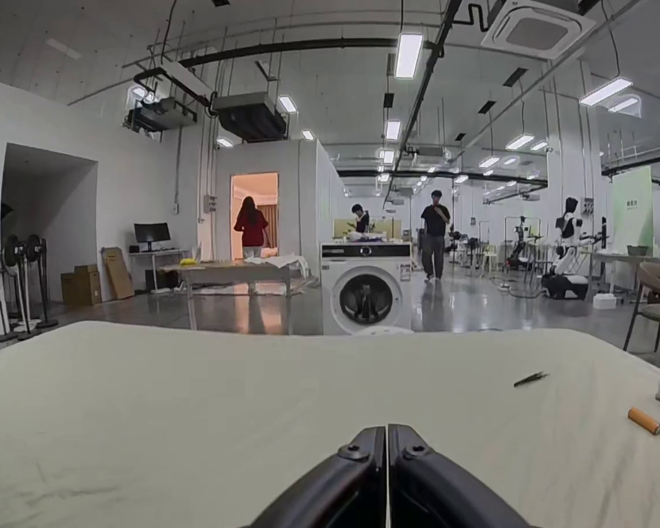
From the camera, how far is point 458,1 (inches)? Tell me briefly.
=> Point 458,1 lies at roughly 109.4 in from the camera.
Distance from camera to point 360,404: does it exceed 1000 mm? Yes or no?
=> No
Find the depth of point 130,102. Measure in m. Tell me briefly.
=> From where the picture was taken, point 130,102 is about 5.576 m away.
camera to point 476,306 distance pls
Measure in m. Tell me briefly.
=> The distance from the camera to point 476,306 is 3.882 m.
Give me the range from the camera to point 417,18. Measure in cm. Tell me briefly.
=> The distance between the lens and point 417,18 is 497.9 cm.
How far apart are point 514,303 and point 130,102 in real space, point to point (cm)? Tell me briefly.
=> Point 130,102 lies at a distance from point 514,303 of about 790.2 cm.
